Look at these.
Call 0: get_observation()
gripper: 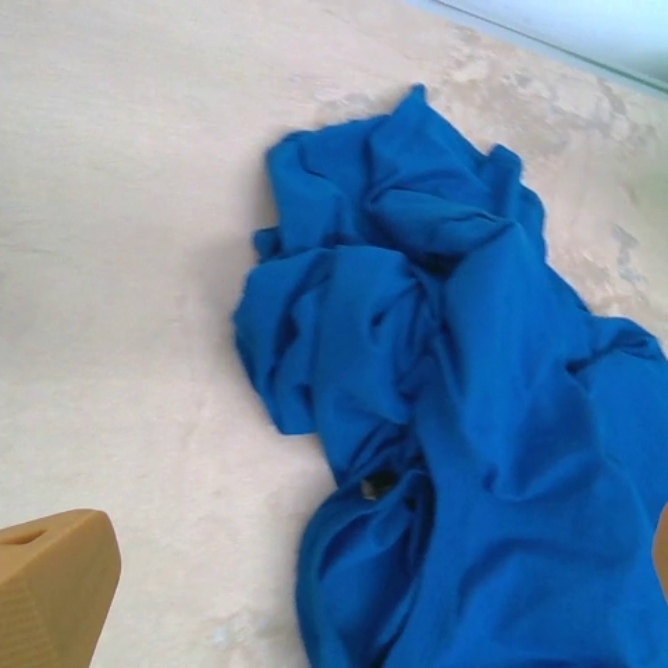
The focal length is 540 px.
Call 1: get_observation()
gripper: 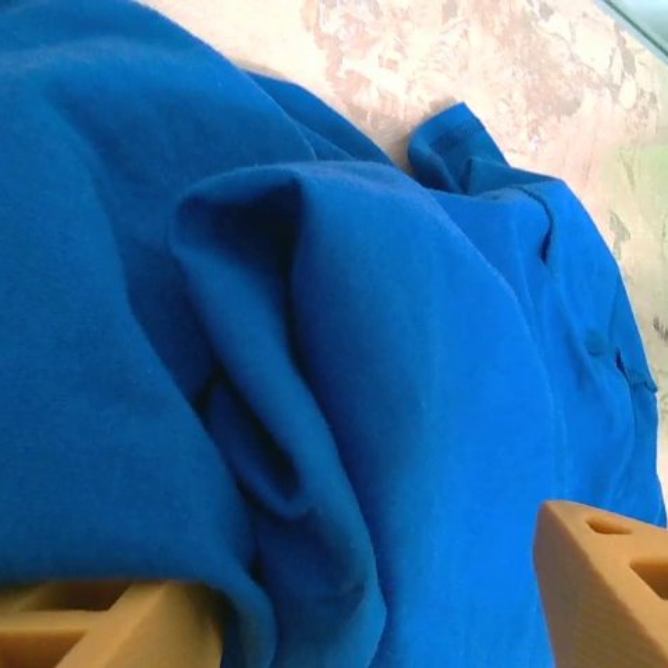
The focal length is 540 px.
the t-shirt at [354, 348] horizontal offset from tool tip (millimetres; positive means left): +5
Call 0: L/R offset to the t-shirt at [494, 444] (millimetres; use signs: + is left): -53
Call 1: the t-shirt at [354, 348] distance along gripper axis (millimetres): 14
